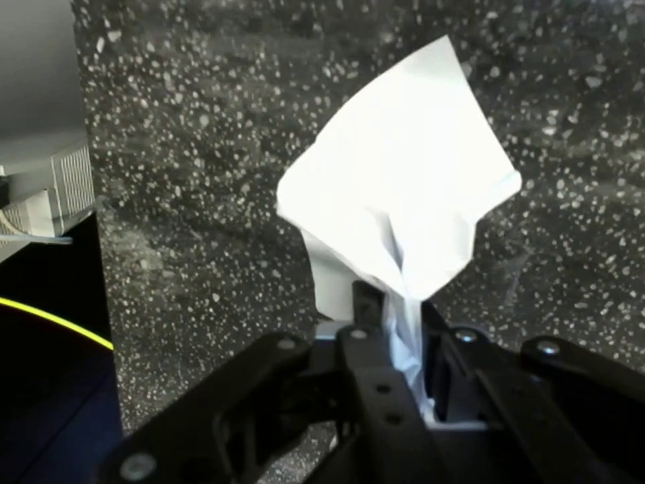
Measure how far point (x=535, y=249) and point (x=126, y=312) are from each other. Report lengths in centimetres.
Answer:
17.5cm.
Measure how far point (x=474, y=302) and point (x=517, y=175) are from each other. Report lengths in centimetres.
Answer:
5.2cm.
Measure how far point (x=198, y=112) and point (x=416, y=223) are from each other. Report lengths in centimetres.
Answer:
8.1cm.
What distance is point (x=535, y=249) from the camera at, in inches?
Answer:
6.4in.
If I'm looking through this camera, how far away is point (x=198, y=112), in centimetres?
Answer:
16.3cm.
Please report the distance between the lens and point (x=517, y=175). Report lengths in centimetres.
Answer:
14.6cm.
